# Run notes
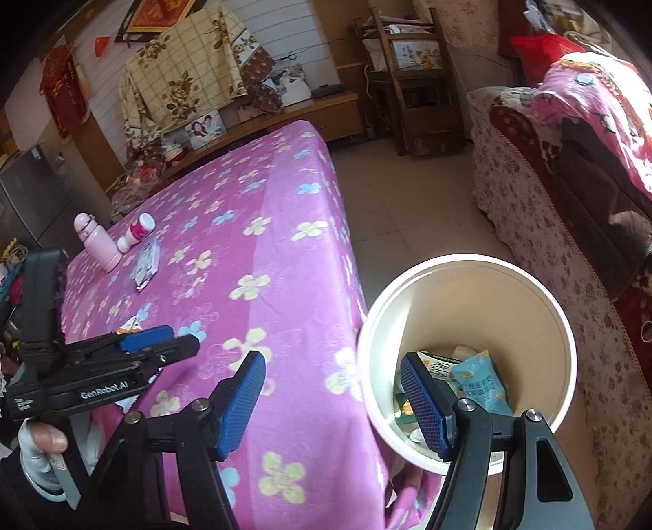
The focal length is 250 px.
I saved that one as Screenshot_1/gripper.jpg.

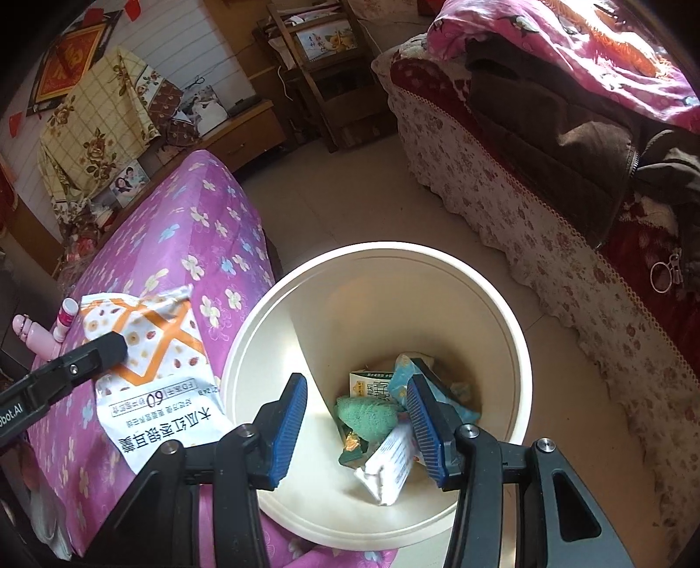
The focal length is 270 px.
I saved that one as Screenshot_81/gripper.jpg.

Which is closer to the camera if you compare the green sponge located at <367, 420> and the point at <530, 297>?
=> green sponge located at <367, 420>
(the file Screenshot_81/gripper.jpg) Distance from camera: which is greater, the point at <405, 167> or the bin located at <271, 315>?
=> point at <405, 167>
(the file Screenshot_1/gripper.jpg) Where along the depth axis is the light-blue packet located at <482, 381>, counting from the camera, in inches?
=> 12.7
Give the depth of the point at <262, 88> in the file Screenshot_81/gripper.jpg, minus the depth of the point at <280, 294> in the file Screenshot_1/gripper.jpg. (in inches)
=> 35.2
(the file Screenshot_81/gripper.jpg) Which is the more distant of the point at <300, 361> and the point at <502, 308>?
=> point at <300, 361>
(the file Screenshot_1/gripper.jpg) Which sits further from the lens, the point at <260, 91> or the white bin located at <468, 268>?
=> point at <260, 91>
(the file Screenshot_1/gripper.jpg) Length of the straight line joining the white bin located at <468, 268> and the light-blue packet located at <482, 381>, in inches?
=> 7.3
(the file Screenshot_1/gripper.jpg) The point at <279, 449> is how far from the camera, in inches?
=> 5.5
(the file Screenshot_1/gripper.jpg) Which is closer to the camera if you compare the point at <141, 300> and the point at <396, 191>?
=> point at <141, 300>
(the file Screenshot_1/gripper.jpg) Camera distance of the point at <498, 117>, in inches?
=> 15.4
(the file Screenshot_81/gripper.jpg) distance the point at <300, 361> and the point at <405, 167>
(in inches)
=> 35.6
